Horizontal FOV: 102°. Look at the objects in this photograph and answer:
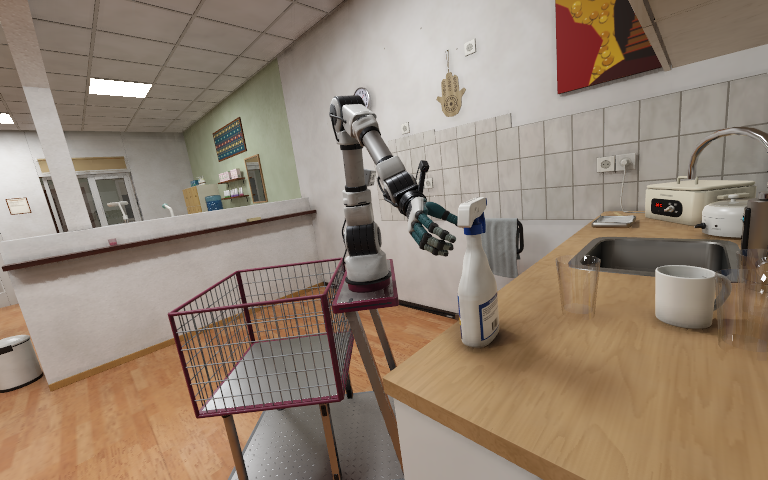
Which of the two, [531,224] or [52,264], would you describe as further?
[52,264]

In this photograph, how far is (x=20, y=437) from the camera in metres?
1.884

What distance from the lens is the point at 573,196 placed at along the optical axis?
184.6 cm

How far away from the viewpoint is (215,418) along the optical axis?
1829 mm

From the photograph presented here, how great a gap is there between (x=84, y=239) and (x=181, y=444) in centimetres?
186.5

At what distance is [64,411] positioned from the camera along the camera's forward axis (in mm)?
2087

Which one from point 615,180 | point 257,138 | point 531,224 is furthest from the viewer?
point 257,138

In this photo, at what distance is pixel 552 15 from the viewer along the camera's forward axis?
1728 mm

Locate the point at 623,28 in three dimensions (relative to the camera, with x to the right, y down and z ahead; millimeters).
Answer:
(1173, -1036, 1524)

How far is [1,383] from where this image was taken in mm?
2412

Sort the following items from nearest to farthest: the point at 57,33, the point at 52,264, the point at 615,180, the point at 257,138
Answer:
the point at 615,180 → the point at 52,264 → the point at 57,33 → the point at 257,138

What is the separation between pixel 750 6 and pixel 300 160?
3.674m

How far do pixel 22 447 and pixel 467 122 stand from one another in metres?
3.388

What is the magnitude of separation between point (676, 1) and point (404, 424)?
86.6cm

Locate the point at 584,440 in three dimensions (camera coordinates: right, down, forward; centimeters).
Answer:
(23.3, 23.3, 36.2)

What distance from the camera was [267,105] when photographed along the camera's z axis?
13.309ft

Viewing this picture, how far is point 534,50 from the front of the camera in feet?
5.989

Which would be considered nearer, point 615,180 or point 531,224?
point 615,180

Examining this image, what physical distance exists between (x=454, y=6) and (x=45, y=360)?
12.817 ft

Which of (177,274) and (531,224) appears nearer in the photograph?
(531,224)

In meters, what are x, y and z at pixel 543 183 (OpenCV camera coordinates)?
(0.996, -0.353, 1.944)

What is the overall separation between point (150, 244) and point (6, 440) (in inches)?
58.18

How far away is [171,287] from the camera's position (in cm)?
288.1
